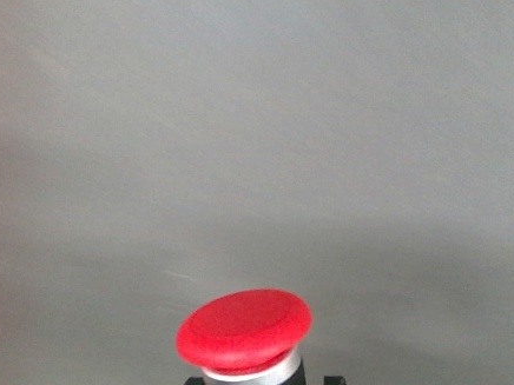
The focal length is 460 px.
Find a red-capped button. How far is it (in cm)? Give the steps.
Pixel: (242, 331)
Edges: (178, 332), (305, 332)
Apparent span = 305 - 178 = 127 px
True span ≈ 3.7 cm
Distance from the camera = focal length * true span / apparent span = 460 * 3.7 / 127 = 13.4 cm
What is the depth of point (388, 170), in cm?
22.2
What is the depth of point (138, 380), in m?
0.26
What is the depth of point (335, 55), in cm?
20.7
